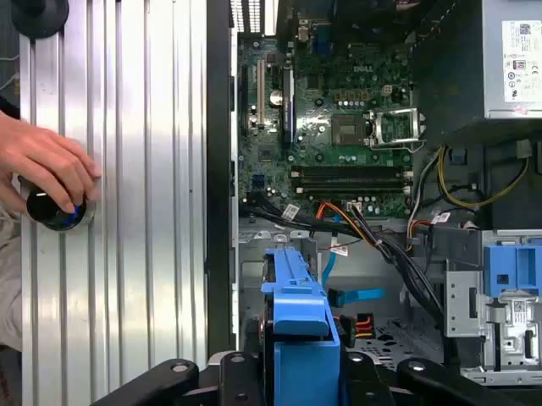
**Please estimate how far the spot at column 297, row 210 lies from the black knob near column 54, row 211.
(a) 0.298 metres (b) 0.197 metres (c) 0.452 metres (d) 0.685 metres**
a

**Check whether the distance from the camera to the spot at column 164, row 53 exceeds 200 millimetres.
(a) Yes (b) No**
a

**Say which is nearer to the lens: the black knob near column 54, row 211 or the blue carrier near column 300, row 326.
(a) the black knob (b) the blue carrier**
b

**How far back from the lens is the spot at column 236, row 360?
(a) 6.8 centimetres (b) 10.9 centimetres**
b

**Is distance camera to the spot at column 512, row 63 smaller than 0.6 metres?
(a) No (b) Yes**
b

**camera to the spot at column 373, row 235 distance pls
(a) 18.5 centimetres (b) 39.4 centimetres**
b

